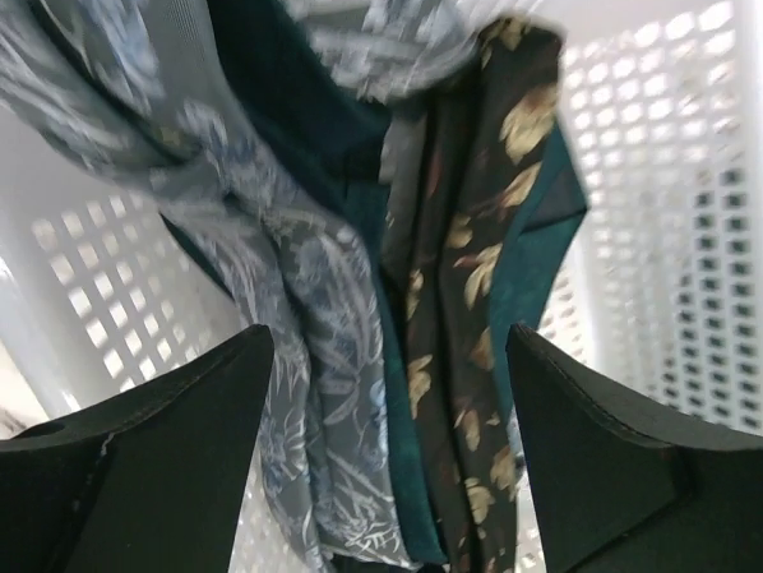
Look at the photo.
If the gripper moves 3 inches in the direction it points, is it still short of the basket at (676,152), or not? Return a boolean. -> True
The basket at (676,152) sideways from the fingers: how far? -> My estimate is 13 centimetres to the right.
